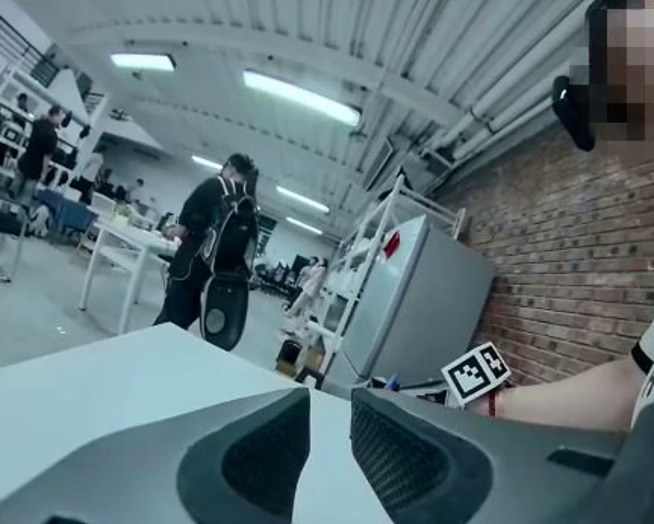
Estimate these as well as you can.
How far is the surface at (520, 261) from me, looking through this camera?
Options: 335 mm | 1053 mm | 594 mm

1053 mm

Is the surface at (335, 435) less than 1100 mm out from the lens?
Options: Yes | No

Yes

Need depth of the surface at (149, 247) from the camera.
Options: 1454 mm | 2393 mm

1454 mm

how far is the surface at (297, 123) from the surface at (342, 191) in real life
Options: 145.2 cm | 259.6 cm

145.2 cm

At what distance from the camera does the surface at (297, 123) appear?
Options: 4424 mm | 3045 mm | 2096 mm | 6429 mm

3045 mm

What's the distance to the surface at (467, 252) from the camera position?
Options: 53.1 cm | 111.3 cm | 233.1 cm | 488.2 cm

111.3 cm

